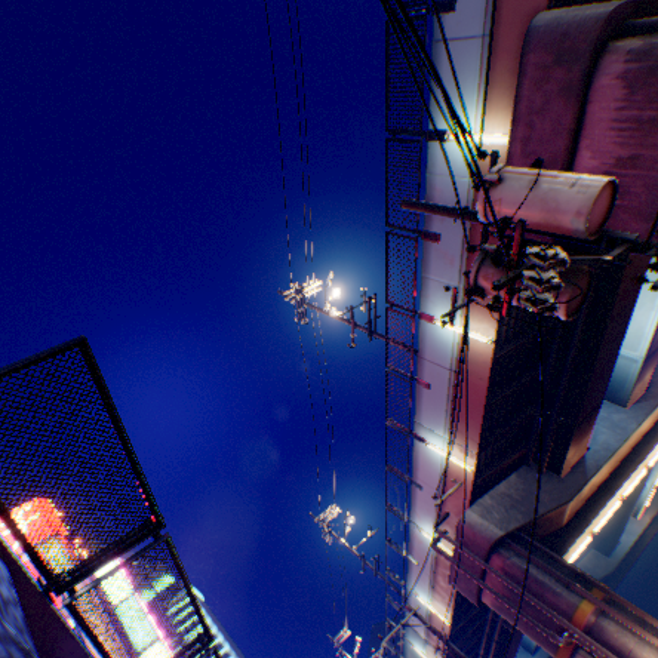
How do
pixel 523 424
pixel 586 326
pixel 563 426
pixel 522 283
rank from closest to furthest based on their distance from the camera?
pixel 522 283 → pixel 586 326 → pixel 563 426 → pixel 523 424

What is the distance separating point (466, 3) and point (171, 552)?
11867 millimetres

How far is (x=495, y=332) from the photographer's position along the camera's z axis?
44.0 ft

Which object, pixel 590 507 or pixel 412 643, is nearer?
pixel 590 507

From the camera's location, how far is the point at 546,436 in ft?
56.4

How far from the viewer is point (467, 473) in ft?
53.3

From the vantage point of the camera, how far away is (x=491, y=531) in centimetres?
1579

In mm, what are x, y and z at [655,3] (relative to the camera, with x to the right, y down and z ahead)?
(5435, -5339, 9177)

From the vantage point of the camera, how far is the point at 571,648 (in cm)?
1451

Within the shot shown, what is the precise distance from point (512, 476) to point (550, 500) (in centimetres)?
152

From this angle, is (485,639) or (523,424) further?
(485,639)

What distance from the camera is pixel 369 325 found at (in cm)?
1791

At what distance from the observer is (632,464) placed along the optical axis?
19.9 metres

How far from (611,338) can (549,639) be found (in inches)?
396

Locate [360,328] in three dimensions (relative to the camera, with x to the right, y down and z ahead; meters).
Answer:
(1.17, 0.13, 18.53)

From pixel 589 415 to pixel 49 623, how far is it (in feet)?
58.7

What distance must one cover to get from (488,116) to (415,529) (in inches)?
623

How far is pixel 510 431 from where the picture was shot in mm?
16640

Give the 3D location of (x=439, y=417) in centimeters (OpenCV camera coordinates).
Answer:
(371, 313, 1619)

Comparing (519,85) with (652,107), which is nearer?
(652,107)

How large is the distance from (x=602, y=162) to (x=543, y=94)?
1.68 meters

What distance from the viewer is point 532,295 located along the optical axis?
6.72 meters

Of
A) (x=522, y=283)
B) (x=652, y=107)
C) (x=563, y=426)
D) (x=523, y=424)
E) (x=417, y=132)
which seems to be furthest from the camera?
(x=523, y=424)
